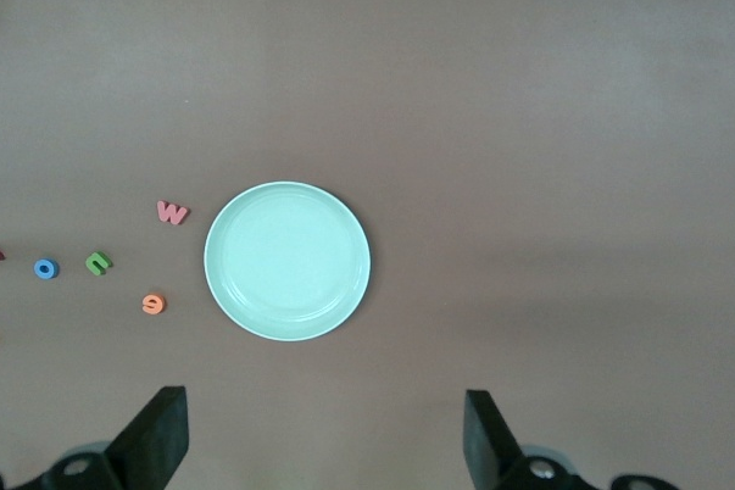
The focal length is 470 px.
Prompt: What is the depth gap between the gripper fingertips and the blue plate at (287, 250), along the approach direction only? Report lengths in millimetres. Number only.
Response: 422

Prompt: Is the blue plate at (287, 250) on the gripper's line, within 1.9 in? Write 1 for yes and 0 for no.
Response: 0

